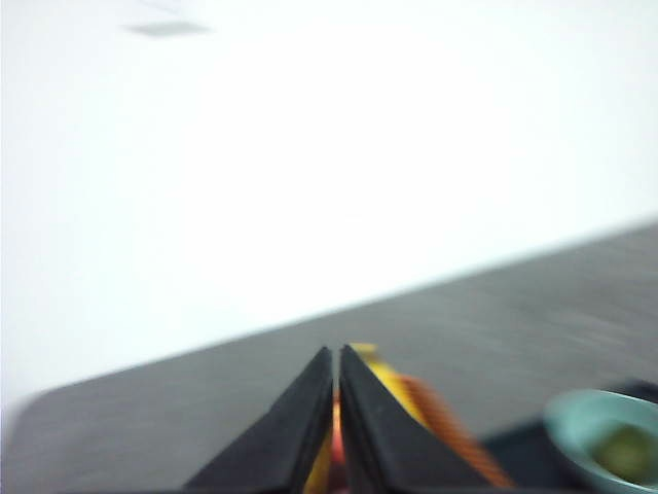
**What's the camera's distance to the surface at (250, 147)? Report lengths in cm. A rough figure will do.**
69

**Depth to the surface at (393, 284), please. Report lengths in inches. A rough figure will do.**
34

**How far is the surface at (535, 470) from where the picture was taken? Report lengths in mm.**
482

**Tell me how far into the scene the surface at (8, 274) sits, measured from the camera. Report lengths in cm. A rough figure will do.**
62

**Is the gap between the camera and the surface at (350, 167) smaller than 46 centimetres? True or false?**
false

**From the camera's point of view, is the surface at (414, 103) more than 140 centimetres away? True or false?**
false

